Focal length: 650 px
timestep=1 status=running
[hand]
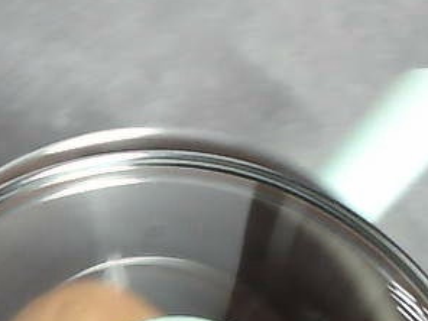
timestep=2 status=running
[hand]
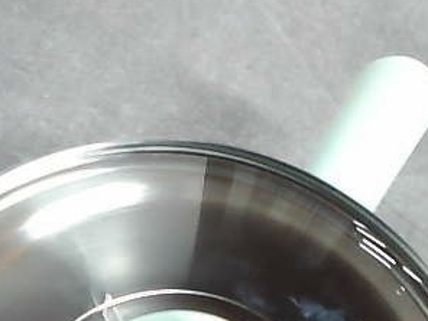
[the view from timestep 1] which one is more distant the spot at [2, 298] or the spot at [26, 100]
the spot at [26, 100]
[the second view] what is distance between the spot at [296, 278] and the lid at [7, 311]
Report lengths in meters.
0.077 m
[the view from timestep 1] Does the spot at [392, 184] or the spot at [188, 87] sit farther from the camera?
the spot at [188, 87]
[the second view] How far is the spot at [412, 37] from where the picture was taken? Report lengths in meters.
0.418 m
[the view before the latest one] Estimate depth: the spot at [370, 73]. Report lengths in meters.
0.396 m
